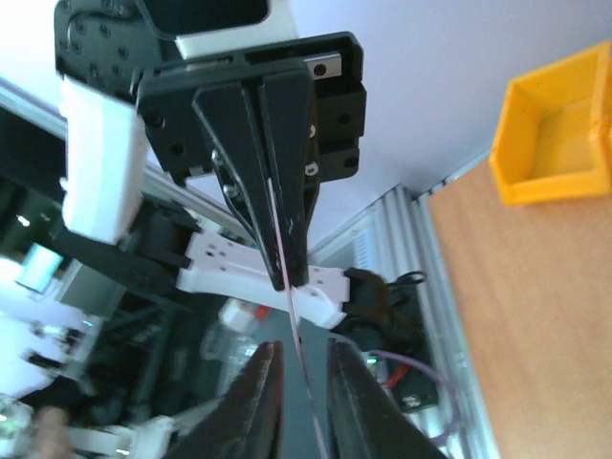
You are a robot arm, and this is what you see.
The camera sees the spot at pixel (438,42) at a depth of 544 millimetres.
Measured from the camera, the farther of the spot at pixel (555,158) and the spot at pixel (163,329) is the spot at pixel (163,329).
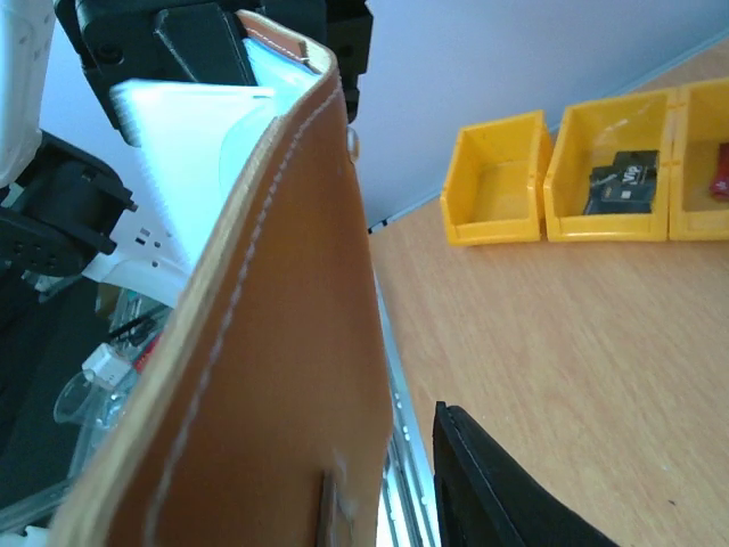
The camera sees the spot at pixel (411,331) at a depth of 587 millimetres.
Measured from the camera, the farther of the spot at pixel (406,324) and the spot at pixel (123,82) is the spot at pixel (406,324).
